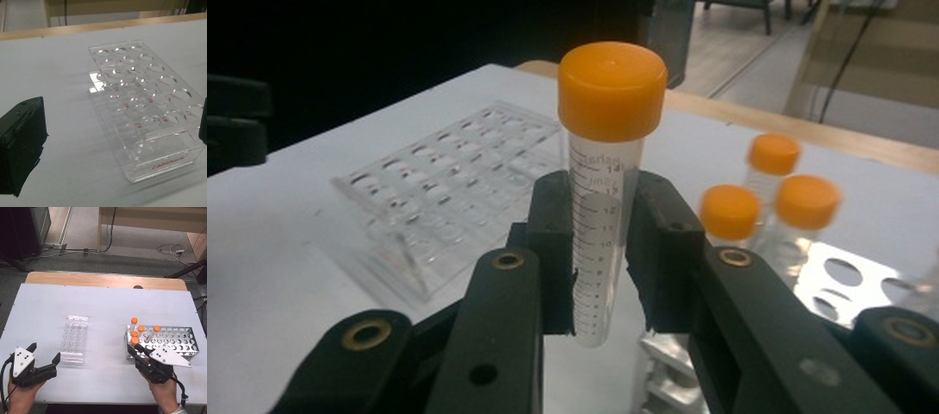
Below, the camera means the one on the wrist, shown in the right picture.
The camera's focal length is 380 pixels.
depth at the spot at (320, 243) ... 0.310m.
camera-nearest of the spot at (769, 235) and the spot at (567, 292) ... The spot at (567, 292).
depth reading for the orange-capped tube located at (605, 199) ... 0.081m.
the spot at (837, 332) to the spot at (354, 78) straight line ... 0.933m.
